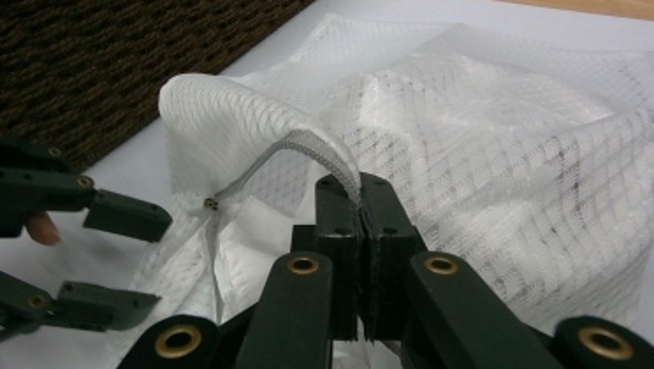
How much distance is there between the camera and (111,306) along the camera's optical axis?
0.529ft

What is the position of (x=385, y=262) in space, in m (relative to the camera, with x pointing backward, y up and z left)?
(-0.078, -0.016, -0.012)

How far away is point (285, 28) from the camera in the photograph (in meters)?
0.379

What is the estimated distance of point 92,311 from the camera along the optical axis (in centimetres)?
15.8

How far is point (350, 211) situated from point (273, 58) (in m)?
0.287

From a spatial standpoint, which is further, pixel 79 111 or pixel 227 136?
pixel 79 111

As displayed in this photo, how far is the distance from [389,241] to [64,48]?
0.257 metres

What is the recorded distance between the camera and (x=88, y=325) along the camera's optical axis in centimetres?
16.4

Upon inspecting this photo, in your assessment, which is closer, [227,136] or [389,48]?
[227,136]

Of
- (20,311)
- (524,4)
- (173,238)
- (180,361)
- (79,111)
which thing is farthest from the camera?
(524,4)

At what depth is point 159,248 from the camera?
20.7cm

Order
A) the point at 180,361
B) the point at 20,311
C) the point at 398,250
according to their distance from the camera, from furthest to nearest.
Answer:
the point at 20,311
the point at 398,250
the point at 180,361

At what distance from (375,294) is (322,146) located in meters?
0.043

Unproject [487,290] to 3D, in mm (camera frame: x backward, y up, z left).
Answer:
(-64, -18, -26)

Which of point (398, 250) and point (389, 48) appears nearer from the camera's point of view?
point (398, 250)

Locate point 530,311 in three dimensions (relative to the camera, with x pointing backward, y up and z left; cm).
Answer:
(-14.1, -4.7, -7.4)

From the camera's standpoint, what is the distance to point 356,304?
0.080m

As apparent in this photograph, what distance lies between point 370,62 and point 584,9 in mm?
215

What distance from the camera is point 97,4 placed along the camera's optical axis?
0.787ft

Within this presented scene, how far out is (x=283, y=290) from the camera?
0.064 metres

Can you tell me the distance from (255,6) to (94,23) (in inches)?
5.74

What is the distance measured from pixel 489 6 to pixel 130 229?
361mm

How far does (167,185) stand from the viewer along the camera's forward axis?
0.837ft
